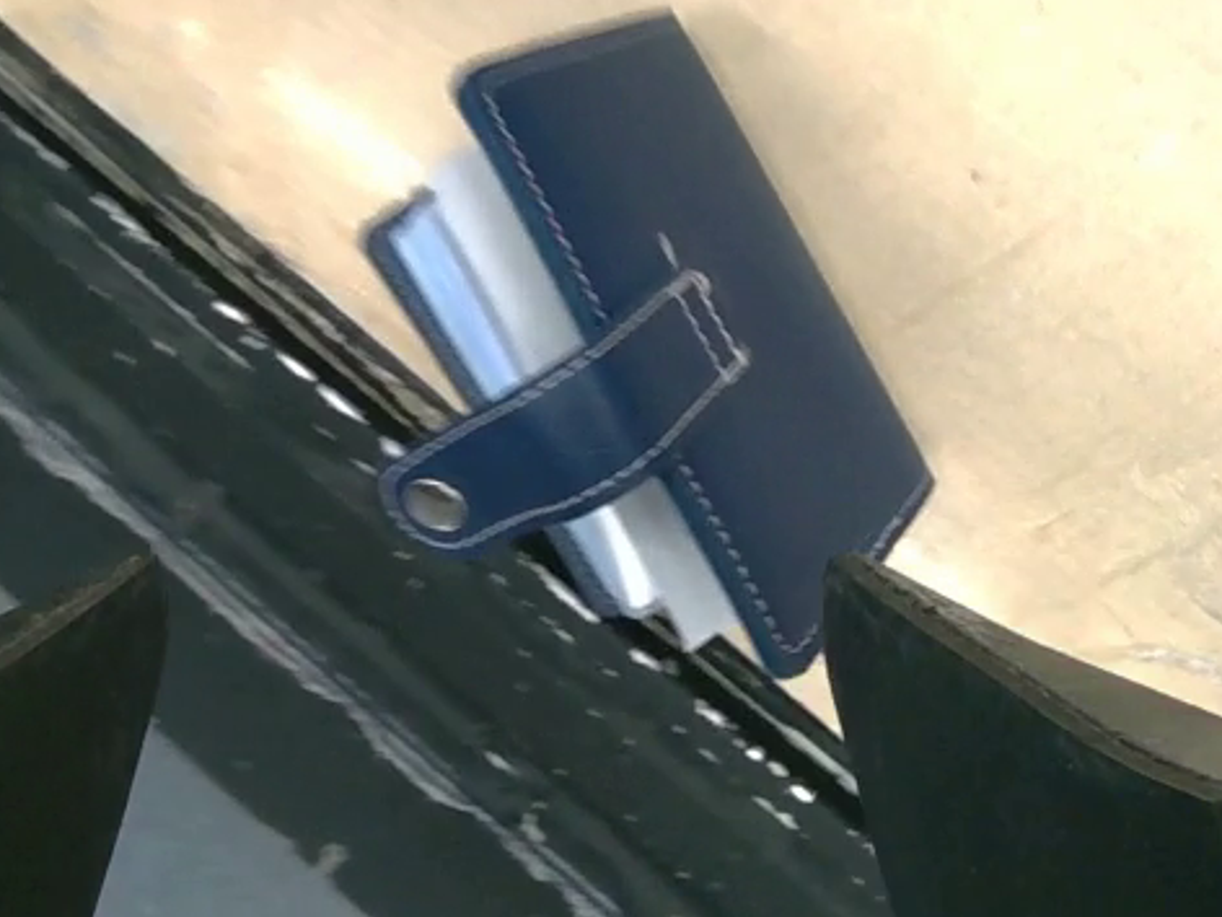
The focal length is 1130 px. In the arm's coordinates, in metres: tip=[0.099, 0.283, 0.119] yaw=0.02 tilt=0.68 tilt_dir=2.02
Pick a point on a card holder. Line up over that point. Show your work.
Card holder: pixel (705, 397)
Going straight down, the gripper lands at: (540, 535)
Error right in the picture ~ 0.021 m
Error up in the picture ~ 0.019 m
Picture right, in the arm's axes = (cos(yaw), sin(yaw)) = (cos(0.02), sin(0.02)) = (1.000, 0.020)
Picture up, in the arm's axes = (-sin(yaw), cos(yaw)) = (-0.020, 1.000)
Move = error right * picture right + error up * picture up = 0.021 * (1.000, 0.020) + 0.019 * (-0.020, 1.000) = (0.021, 0.019) m
New position = tip + move = (0.099, 0.283) + (0.021, 0.019) = (0.120, 0.302) m
Length of the move = sqrt(0.021**2 + 0.019**2) = 0.028 m
Lined up before the move (within 0.02 m)? 0.028 >= 0.02, so no
